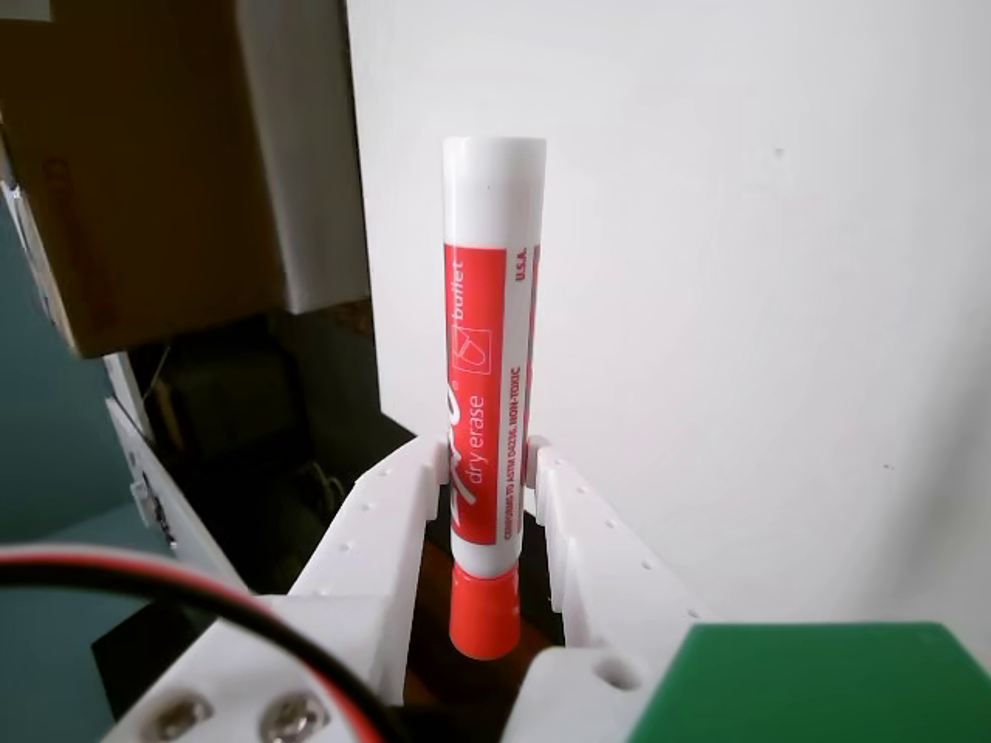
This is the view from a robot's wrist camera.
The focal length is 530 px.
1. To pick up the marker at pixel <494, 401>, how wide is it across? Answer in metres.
0.021 m
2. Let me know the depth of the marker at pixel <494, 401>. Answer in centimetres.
13.2 cm
